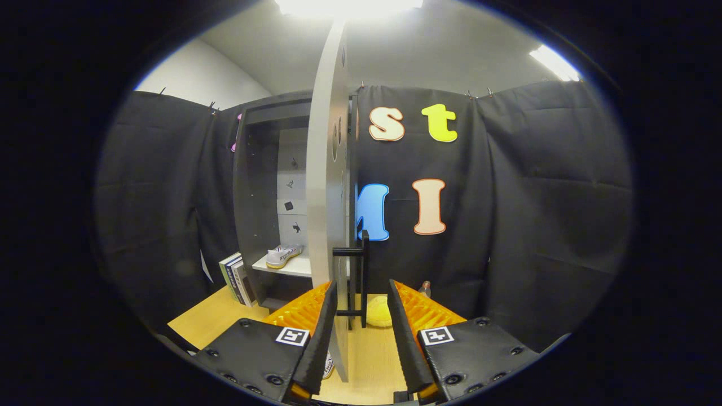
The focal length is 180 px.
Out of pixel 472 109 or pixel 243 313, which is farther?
pixel 472 109

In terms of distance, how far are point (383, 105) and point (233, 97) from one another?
1.331 meters

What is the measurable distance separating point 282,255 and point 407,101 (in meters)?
1.036

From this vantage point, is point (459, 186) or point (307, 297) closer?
point (307, 297)

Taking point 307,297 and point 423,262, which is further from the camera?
point 423,262

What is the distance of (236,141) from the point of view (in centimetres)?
44.4

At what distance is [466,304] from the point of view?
2.777ft

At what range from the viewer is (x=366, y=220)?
0.884 m

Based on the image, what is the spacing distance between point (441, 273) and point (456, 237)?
24.0cm

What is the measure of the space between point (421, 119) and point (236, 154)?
87.3cm

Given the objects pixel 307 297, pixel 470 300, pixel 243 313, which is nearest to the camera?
pixel 307 297

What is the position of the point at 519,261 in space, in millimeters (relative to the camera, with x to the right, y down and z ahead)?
(726, 276, 614)

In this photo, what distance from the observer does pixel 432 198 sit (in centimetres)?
86.8

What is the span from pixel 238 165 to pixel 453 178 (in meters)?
0.926

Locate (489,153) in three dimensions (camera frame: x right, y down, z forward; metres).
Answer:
(0.671, -0.356, 0.794)

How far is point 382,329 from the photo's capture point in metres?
0.573

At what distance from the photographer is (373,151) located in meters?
0.858

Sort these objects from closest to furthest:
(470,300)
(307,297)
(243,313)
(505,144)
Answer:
(307,297), (243,313), (505,144), (470,300)

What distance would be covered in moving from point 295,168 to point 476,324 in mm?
845

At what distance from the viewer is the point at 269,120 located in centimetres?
47.1

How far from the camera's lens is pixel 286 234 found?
2.625 feet

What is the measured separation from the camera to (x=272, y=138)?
671mm

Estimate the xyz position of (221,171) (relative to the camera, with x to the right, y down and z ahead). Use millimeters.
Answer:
(-855, -263, 827)
